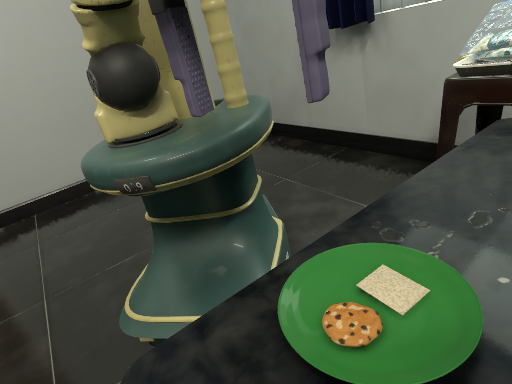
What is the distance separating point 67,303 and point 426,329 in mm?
1300

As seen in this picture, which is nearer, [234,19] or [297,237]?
[297,237]

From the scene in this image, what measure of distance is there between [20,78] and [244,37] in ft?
4.755

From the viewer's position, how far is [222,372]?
1.129 feet

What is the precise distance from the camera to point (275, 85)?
238.9 cm

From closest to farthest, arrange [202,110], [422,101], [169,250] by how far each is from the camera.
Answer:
[202,110] < [169,250] < [422,101]

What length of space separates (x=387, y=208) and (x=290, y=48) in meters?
1.814

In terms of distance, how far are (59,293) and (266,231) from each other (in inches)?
38.72

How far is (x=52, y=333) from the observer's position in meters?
1.130

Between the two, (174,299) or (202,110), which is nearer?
(202,110)

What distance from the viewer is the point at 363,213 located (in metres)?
0.549

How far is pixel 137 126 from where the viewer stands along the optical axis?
0.619m

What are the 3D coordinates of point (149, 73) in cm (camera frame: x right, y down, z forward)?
(-17.8, -19.8, 57.0)

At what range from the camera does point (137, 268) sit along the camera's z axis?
136.9 centimetres

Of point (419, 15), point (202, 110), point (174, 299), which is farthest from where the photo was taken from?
point (419, 15)

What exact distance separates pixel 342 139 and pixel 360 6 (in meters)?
0.751

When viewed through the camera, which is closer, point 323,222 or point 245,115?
point 245,115

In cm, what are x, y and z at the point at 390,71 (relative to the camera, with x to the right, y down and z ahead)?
(63.8, -57.2, 162.0)

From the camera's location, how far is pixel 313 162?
1.959 metres

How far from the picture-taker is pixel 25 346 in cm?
110.2

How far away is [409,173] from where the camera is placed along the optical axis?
1.578m

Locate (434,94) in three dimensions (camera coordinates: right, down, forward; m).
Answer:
(0.780, -0.426, 1.492)

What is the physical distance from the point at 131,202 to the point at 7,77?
1015mm
